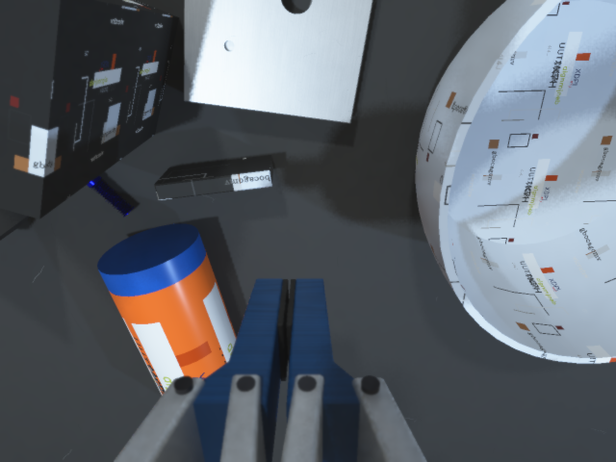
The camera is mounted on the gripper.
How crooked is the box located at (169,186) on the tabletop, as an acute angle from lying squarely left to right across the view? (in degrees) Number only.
6
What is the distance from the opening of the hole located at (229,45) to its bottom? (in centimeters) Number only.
0.3
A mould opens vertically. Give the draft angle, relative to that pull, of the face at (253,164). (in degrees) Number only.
0
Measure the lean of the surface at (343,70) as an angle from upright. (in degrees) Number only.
90
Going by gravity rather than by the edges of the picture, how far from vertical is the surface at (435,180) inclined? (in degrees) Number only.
1
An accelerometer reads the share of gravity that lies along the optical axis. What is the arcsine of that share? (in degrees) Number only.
64
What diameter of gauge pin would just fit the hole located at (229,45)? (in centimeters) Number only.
0.6
